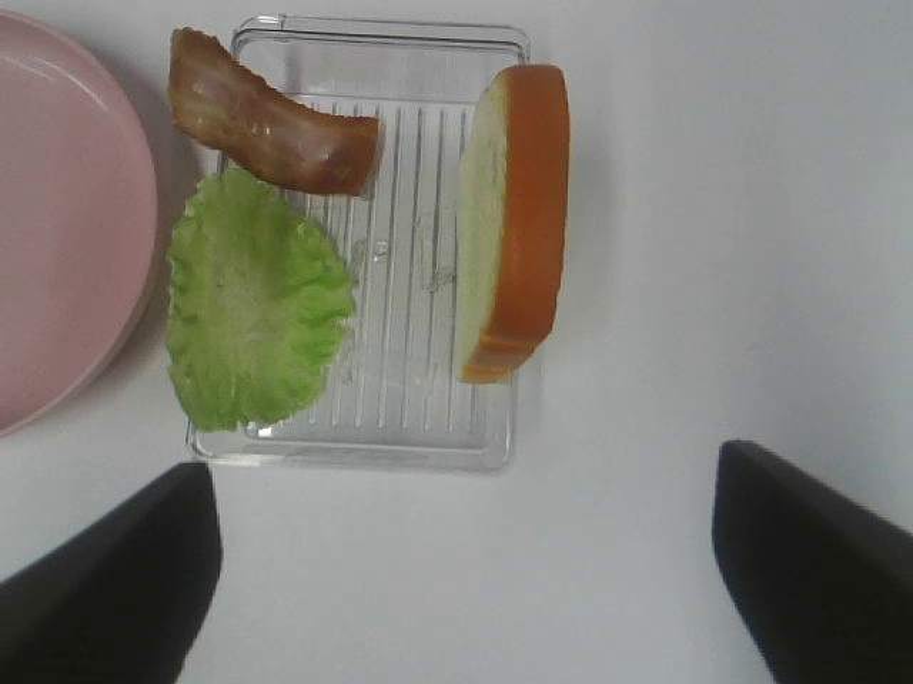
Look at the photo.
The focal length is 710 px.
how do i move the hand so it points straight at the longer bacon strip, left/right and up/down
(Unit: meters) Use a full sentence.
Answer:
Before approaching the longer bacon strip, the arm must first move 0.08 metres to the left and 0.03 metres up.
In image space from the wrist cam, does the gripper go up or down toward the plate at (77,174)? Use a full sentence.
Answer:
For the jaws to point directly at the plate at (77,174), the camera frame direction is up.
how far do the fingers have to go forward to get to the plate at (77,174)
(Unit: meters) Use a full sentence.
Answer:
Ignoring sideways offset, the plate at (77,174) is ahead of the fingertips along the gripper's pointing direction by 0.25 metres.
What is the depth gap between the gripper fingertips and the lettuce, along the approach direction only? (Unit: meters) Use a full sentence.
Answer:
Moving straight along its axis, the tool tip reaches the level of the lettuce after 0.21 metres.
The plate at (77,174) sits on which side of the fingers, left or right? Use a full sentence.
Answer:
To center on the plate at (77,174), the arm must translate left.
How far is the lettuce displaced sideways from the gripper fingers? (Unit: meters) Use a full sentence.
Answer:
The left-right offset of the lettuce with respect to the end effector is 0.09 metres to the left.
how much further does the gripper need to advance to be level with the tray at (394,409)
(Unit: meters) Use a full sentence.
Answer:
The approach-axis offset between the TCP and the tray is 0.20 metres.
